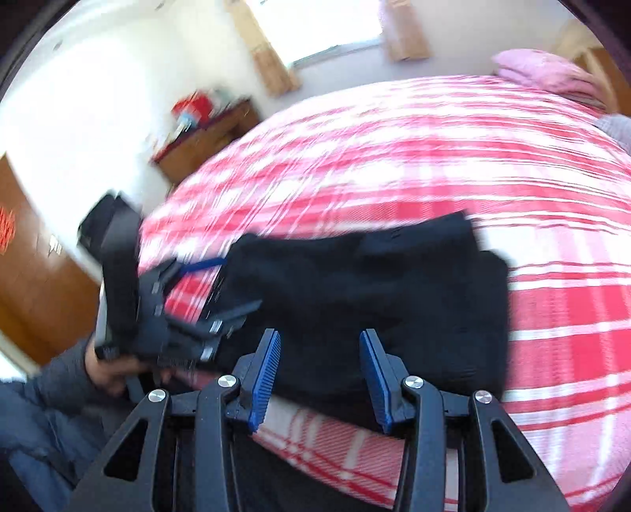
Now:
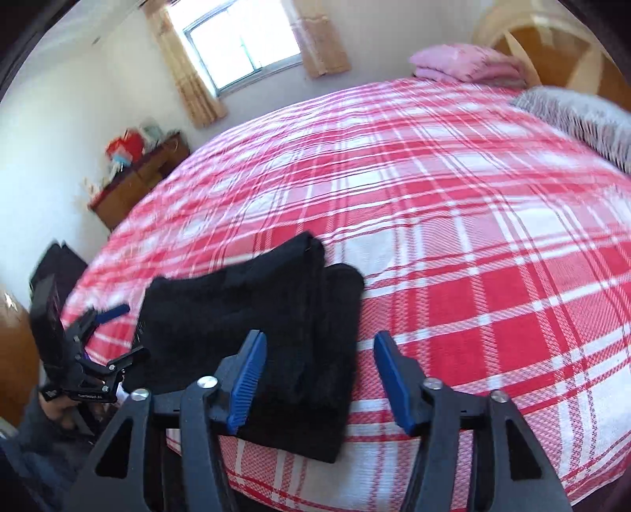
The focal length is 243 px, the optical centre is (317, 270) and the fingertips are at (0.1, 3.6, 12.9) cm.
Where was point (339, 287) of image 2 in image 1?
[492, 274]
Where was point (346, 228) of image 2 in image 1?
[479, 216]
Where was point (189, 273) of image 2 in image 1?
[287, 234]
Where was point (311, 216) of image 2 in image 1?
[435, 197]
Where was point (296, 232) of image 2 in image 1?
[422, 210]
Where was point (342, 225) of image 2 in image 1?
[474, 213]
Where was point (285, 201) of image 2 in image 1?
[399, 177]
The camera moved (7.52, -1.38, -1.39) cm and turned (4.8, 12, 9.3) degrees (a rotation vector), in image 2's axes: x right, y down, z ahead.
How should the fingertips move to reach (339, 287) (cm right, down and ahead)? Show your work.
Match in image 1: (492, 274)
Lens distortion: too large to triangulate
Depth: about 17.7 cm
Right of the camera = (x - centre x) * depth / focal length = (339 - 317) * 17.7 / 243 = 1.6 cm
Down from the camera = (y - centre y) * depth / focal length = (287 - 270) * 17.7 / 243 = 1.2 cm
Offset = (right, down, depth) - fingertips = (1.6, 1.2, 17.7) - (0.1, 3.6, 12.9) = (1.5, -2.4, 4.8) cm
Between the fingers? no
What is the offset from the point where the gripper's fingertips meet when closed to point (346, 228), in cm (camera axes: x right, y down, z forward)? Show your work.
Match in image 1: (479, 216)
Lens distortion: too large to triangulate
Depth: about 23.7 cm
Right of the camera = (x - centre x) * depth / focal length = (346 - 317) * 23.7 / 243 = 2.8 cm
Down from the camera = (y - centre y) * depth / focal length = (228 - 270) * 23.7 / 243 = -4.1 cm
Offset = (right, down, depth) - fingertips = (2.8, -4.1, 23.7) - (0.1, 3.6, 12.9) = (2.7, -7.7, 10.8) cm
Between the fingers? no
